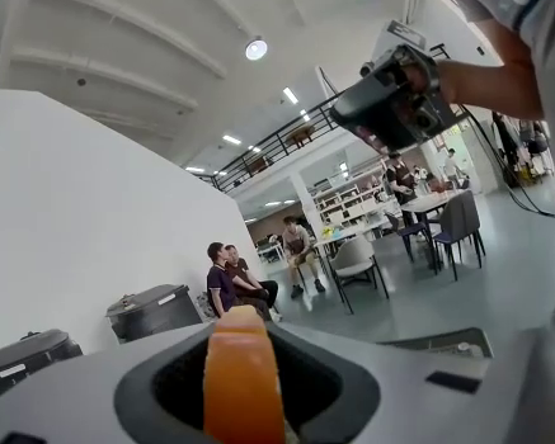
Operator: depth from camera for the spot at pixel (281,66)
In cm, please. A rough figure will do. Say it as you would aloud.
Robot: four hundred ninety-six centimetres
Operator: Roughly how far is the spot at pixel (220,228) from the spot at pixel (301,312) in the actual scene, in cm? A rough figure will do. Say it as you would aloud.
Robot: one hundred eighty-three centimetres
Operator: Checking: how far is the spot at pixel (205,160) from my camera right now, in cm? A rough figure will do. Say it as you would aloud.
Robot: seven hundred seventy-three centimetres
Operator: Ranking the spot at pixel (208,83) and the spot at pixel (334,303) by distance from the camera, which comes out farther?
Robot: the spot at pixel (208,83)
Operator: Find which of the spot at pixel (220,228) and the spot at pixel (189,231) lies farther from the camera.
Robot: the spot at pixel (220,228)
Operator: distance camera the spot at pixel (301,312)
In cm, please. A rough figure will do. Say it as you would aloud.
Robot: two hundred sixty-seven centimetres
